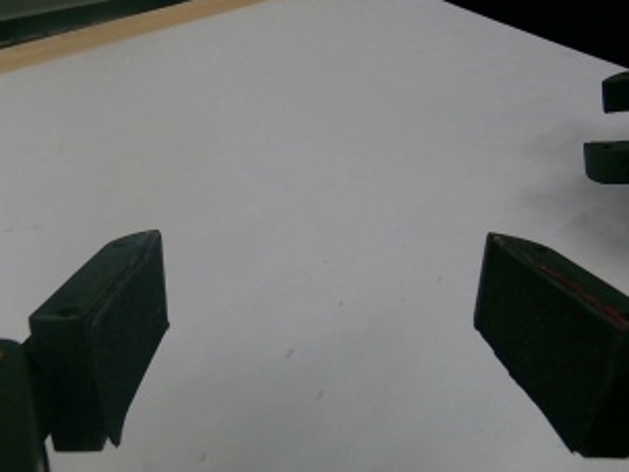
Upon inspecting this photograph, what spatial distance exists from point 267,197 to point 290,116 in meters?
0.085

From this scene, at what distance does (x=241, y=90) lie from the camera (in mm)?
338

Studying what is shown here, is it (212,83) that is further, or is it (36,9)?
(36,9)

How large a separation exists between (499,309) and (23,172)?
274mm

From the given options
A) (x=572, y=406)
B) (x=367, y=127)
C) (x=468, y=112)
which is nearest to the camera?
(x=572, y=406)

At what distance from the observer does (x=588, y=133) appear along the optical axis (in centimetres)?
33.3

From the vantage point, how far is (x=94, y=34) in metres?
0.416

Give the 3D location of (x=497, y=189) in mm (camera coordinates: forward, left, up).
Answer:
(283, -111, 28)

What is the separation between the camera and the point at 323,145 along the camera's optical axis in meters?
0.299

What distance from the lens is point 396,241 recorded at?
0.247 meters

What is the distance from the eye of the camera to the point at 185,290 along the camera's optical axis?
0.700ft

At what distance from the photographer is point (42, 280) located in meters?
0.209

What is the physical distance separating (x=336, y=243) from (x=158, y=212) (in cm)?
10.1

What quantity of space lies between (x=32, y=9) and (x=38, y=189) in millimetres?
1332

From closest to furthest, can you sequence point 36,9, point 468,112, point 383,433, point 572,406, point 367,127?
1. point 572,406
2. point 383,433
3. point 367,127
4. point 468,112
5. point 36,9

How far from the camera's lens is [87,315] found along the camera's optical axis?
0.065 meters

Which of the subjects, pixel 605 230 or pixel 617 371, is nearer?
pixel 617 371

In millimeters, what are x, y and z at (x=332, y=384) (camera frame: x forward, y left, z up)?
(189, -7, -62)

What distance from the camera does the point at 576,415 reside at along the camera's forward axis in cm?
7.7

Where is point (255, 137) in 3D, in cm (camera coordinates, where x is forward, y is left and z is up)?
(29.9, 4.0, 6.6)

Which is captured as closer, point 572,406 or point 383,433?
point 572,406

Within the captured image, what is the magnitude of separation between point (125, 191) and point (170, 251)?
2.21 inches
